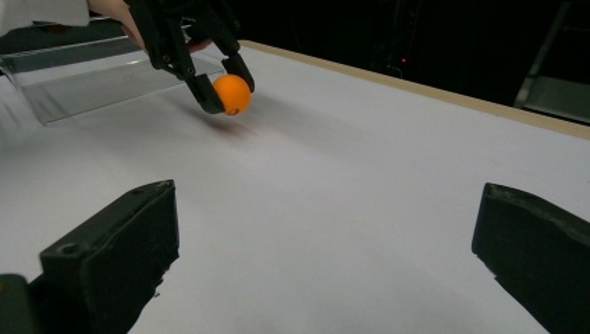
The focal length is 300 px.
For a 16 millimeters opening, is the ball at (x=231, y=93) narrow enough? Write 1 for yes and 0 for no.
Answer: 0
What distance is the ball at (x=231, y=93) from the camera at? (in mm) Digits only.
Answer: 289
